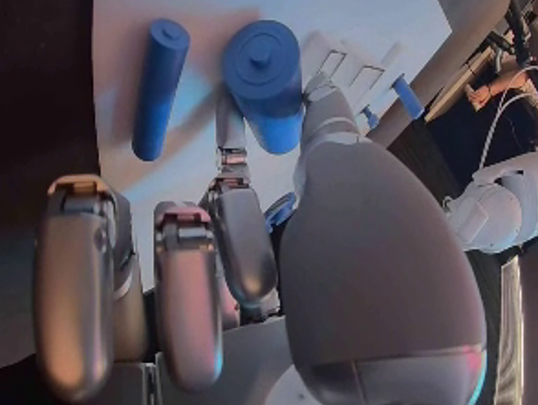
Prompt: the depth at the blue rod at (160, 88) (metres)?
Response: 0.08 m

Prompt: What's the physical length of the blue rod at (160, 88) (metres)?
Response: 0.05 m

